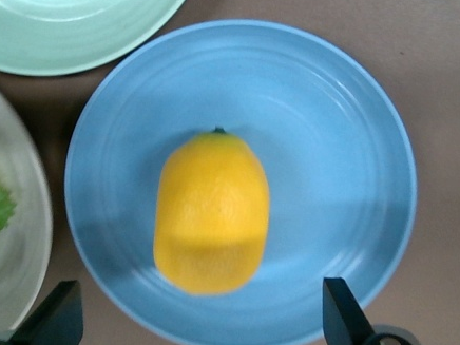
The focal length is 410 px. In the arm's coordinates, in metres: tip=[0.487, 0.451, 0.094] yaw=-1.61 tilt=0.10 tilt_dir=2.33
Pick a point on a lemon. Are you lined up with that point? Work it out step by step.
Lemon: at (211, 226)
Where the gripper would land: (210, 253)
Error right in the picture ≈ 0.001 m
Error up in the picture ≈ 0.013 m
Picture right, in the arm's axes = (cos(yaw), sin(yaw)) = (cos(-1.61), sin(-1.61)) = (-0.039, -0.999)
Picture up, in the arm's axes = (-sin(yaw), cos(yaw)) = (0.999, -0.039)
Move = error right × picture right + error up × picture up = 0.001 × (-0.039, -0.999) + 0.013 × (0.999, -0.039) = (0.013, -0.002) m
Target = tip + move = (0.487, 0.451) + (0.013, -0.002) = (0.500, 0.449) m
Distance to move = √(0.013² + (-0.002)²) = 0.013 m
Lined up (within 0.02 m)? 0.013 < 0.02, so yes
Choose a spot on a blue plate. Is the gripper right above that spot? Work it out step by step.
Blue plate: at (324, 130)
Where the gripper would land: (210, 253)
Error right in the picture ≈ 0.061 m
Error up in the picture ≈ 0.049 m
Picture right, in the arm's axes = (cos(yaw), sin(yaw)) = (cos(-1.61), sin(-1.61)) = (-0.039, -0.999)
Picture up, in the arm's axes = (-sin(yaw), cos(yaw)) = (0.999, -0.039)
Move = error right × picture right + error up × picture up = 0.061 × (-0.039, -0.999) + 0.049 × (0.999, -0.039) = (0.047, -0.063) m
Target = tip + move = (0.487, 0.451) + (0.047, -0.063) = (0.534, 0.388) m
Distance to move = √(0.047² + (-0.063)²) = 0.079 m
Lined up (within 0.02 m)? 0.079 ≥ 0.02, so no
